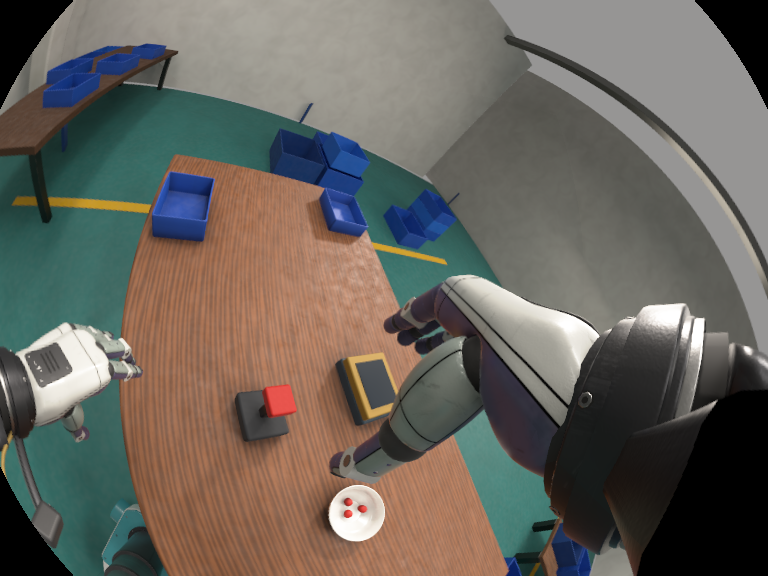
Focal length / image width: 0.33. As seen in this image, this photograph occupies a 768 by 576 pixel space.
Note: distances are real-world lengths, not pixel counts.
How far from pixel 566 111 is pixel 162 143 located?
7.15 metres

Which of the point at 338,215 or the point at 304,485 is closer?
the point at 304,485

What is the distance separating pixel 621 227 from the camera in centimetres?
314.8

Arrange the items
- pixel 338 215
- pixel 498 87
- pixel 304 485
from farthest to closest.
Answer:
pixel 498 87 → pixel 338 215 → pixel 304 485

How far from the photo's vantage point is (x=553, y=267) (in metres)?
4.22

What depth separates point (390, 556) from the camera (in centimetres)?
45.9

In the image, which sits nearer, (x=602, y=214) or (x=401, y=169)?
(x=602, y=214)

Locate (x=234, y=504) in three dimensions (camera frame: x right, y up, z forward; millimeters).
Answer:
(-351, -508, 370)

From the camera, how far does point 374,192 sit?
3.78 meters

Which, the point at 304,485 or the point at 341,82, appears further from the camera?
the point at 341,82

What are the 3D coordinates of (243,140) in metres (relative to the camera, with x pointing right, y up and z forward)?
(-1.785, 1.874, 2.522)

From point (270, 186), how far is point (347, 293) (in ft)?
2.22

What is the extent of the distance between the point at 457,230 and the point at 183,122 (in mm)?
5306

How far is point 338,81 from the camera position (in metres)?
3.48

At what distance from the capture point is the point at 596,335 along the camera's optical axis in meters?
0.05

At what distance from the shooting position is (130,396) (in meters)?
0.35

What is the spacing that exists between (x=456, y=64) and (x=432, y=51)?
2.131 feet

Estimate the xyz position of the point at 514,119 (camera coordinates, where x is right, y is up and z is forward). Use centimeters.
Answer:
(317.2, 409.5, 468.9)

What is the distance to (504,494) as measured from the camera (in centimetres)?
176.3

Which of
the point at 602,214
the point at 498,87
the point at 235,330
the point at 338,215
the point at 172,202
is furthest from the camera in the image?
the point at 498,87

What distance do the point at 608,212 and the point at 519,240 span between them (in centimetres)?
204.0

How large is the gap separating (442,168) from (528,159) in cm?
244.2

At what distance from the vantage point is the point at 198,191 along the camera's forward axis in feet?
2.56
